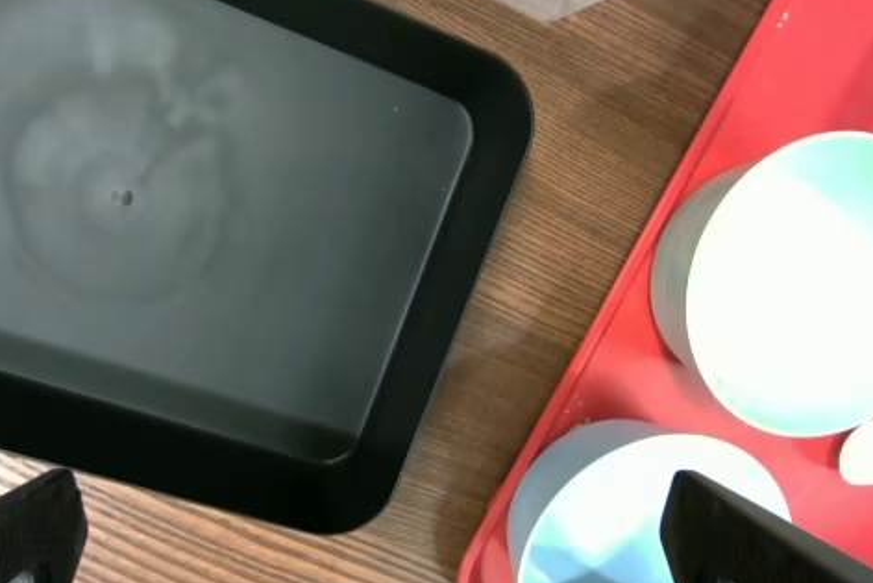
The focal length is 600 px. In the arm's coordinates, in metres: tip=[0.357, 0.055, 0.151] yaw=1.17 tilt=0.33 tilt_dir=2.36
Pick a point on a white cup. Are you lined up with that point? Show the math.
White cup: pixel (807, 265)
Spot straight below the gripper: (327, 312)
Offset right in the image ≈ 0.219 m
Offset up in the image ≈ 0.019 m
Image right, in the arm's axes = (cos(yaw), sin(yaw)) = (cos(1.17), sin(1.17)) = (0.390, 0.921)
Image up, in the arm's axes = (-sin(yaw), cos(yaw)) = (-0.921, 0.390)
Move = offset right * image right + offset up * image up = 0.219 * (0.390, 0.921) + 0.019 * (-0.921, 0.390) = (0.068, 0.209) m
New position = tip + move = (0.357, 0.055) + (0.068, 0.209) = (0.425, 0.264) m
Distance to move = sqrt(0.068^2 + 0.209^2) = 0.220 m
Lined up (within 0.02 m)? 0.220 >= 0.02, so no
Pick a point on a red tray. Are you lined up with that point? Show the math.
Red tray: pixel (864, 21)
Spot straight below the gripper: (327, 312)
Offset right in the image ≈ 0.237 m
Offset up in the image ≈ 0.128 m
Image right, in the arm's axes = (cos(yaw), sin(yaw)) = (cos(1.17), sin(1.17)) = (0.390, 0.921)
Image up, in the arm's axes = (-sin(yaw), cos(yaw)) = (-0.921, 0.390)
Move = offset right * image right + offset up * image up = 0.237 * (0.390, 0.921) + 0.128 * (-0.921, 0.390) = (-0.025, 0.268) m
New position = tip + move = (0.357, 0.055) + (-0.025, 0.268) = (0.332, 0.323) m
Distance to move = sqrt((-0.025)^2 + 0.268^2) = 0.269 m
Lined up (within 0.02 m)? 0.269 >= 0.02, so no
